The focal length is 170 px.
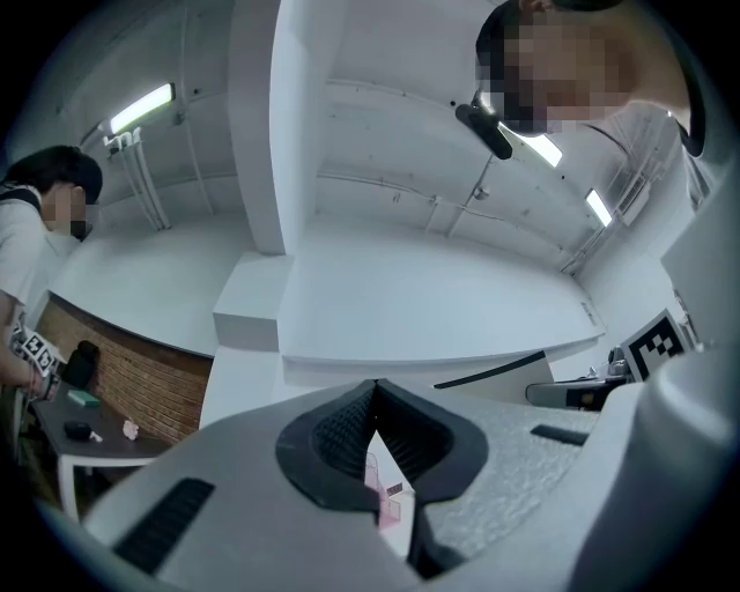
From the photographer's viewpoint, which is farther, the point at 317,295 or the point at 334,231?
the point at 334,231

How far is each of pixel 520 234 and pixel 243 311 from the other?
11.111 feet

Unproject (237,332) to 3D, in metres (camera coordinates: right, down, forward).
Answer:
(-0.773, 0.225, 0.858)

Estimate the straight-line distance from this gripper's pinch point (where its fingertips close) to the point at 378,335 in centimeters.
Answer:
105.2

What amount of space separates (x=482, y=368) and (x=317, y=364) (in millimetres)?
1314

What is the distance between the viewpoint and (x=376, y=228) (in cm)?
194.0

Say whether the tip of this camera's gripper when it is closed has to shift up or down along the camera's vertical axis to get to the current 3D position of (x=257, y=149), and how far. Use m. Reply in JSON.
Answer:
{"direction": "up", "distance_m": 0.761}

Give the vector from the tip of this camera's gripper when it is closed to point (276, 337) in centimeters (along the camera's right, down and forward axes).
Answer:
(-53.5, 19.1, 78.6)

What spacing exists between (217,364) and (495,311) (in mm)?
2240

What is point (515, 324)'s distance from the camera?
56.81 inches

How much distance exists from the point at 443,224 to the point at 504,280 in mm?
1051

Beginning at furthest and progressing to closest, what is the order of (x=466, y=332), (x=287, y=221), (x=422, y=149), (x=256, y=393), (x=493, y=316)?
(x=422, y=149) → (x=493, y=316) → (x=466, y=332) → (x=287, y=221) → (x=256, y=393)

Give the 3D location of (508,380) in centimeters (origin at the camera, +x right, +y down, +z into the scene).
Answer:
(120.2, 76.7, 120.5)

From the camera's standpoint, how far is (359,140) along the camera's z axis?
5.004 ft

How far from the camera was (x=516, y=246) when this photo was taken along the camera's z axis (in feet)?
7.525

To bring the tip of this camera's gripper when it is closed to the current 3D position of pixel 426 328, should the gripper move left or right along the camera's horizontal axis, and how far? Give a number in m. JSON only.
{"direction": "right", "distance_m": 0.397}

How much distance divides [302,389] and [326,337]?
1.222 ft

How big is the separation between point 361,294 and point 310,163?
128.6 centimetres

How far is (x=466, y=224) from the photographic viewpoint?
2.055 meters

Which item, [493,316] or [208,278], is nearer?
[208,278]

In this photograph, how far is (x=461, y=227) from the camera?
2.094 meters

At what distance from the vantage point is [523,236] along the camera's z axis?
2.116 metres

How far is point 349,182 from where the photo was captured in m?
1.680

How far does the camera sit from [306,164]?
48.86 inches

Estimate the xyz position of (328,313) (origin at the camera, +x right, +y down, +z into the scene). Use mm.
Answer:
(-287, 139, 1168)

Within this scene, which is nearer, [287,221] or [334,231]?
[287,221]

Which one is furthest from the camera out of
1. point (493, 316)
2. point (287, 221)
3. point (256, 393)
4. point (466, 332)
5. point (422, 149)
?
point (422, 149)
